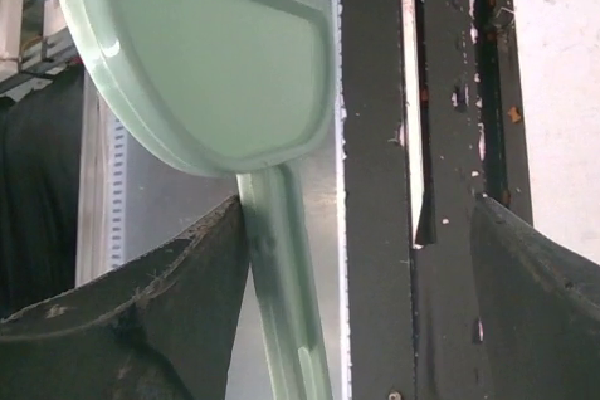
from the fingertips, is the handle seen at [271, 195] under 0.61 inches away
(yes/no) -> No.
